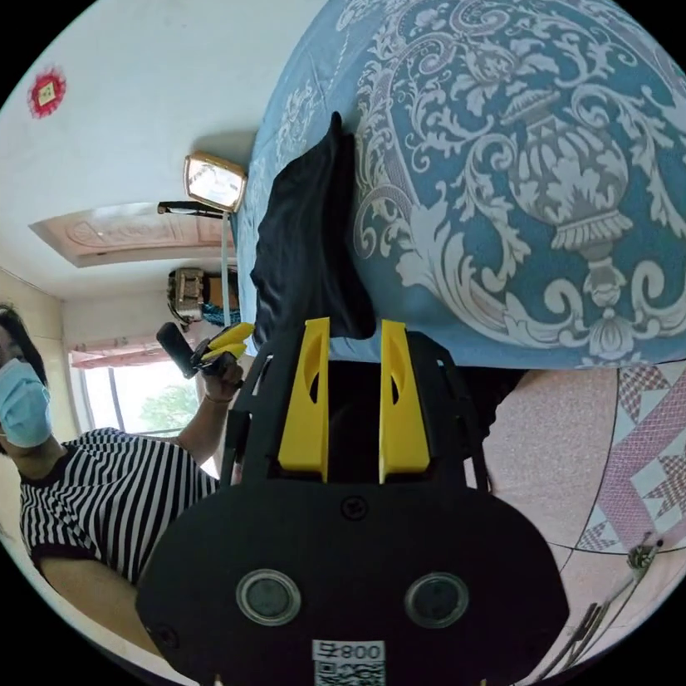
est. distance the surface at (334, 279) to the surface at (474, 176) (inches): 8
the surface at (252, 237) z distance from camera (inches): 38
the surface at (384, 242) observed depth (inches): 9
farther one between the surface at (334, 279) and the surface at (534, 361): surface at (334, 279)
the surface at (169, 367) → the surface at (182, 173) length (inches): 128
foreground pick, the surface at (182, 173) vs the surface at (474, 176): surface at (474, 176)
